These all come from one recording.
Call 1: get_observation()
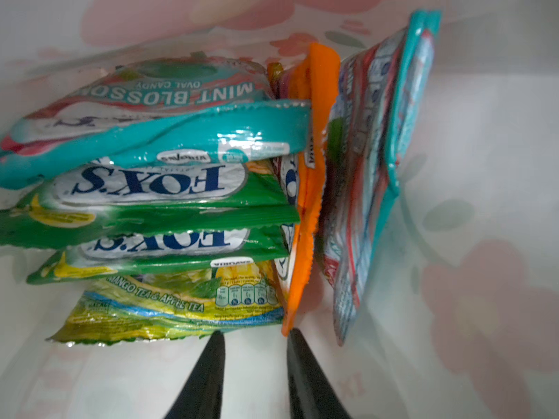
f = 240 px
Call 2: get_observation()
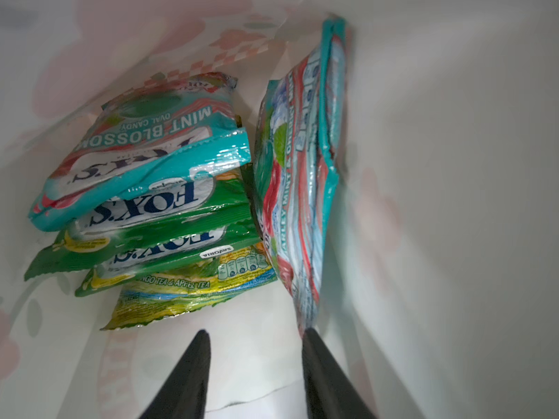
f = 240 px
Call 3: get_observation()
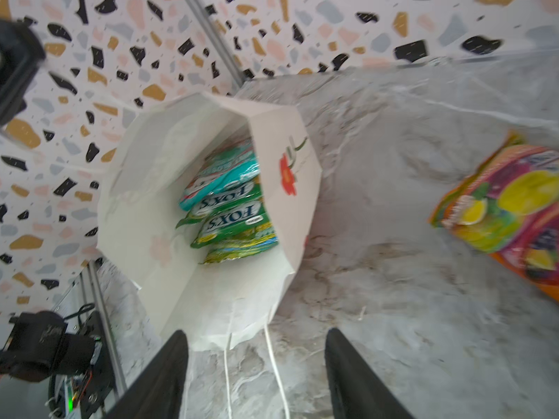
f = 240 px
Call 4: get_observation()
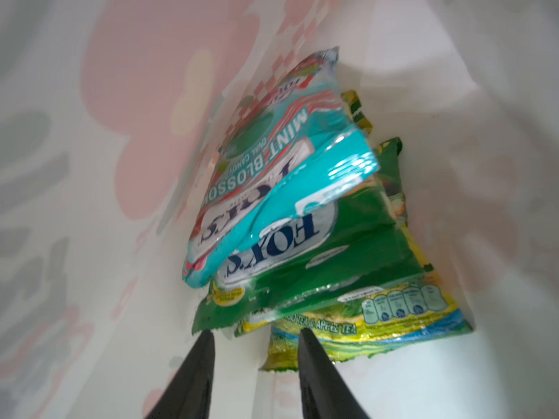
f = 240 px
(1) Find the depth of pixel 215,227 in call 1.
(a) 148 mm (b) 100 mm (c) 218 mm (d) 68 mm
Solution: b
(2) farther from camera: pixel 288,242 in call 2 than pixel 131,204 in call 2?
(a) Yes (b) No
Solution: b
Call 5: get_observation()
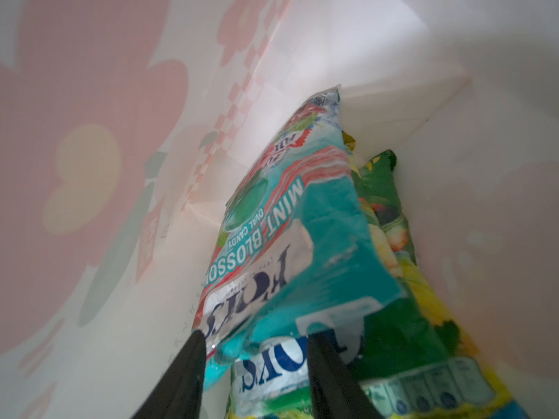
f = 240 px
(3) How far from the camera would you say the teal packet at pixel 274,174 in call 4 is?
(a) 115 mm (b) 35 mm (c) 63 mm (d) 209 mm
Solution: a
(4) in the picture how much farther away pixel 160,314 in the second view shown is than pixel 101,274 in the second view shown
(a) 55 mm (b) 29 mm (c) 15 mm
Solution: b
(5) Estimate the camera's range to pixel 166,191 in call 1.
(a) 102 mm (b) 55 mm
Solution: a
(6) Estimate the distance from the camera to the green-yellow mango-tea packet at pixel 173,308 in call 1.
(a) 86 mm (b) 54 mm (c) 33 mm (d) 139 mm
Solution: d
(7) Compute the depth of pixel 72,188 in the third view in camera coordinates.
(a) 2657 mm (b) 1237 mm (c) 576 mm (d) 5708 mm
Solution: c
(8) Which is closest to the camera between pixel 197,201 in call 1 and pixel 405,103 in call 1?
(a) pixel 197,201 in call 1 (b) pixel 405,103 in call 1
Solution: b
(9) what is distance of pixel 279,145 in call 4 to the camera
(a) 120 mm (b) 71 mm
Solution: a
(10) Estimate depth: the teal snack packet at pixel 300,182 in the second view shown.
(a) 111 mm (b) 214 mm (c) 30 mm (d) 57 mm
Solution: a
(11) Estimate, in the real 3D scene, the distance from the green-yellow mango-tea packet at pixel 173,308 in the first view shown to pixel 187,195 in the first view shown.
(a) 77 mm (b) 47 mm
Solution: a
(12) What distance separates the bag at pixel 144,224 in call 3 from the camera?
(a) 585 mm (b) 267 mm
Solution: b
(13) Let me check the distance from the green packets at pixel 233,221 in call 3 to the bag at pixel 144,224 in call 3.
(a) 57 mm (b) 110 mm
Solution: b
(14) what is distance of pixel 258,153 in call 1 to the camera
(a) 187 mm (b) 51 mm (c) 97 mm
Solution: c
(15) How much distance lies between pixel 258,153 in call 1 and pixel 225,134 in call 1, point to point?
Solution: 15 mm.
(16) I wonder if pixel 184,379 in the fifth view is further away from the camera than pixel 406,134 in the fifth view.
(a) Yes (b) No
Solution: b
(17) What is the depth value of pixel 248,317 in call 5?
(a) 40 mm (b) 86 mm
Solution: b
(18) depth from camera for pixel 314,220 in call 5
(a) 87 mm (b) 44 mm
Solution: a
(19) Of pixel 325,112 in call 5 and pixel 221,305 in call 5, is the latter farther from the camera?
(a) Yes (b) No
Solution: b
